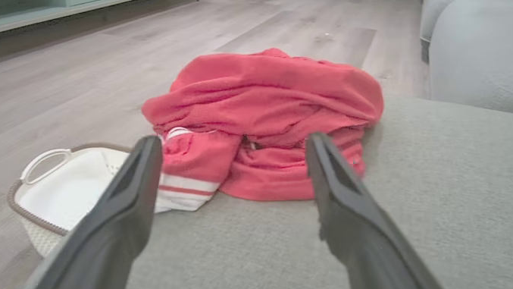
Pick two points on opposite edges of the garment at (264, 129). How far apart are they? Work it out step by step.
Physical size ≈ 12.7 cm
Endpoints: (257, 53), (271, 199)
Apparent size = √((271 - 257)² + (199 - 53)²) = 147 px
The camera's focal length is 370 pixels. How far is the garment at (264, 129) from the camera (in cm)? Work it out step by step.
Depth = focal length × physical size / apparent size = 370 × 12.7 / 147 = 32.0 cm
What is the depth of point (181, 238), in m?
0.28
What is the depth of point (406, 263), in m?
0.06
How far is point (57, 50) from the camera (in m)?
1.88
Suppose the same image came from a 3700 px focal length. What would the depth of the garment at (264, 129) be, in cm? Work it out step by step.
Depth = focal length × physical size / apparent size = 3700 × 12.7 / 147 = 319.7 cm
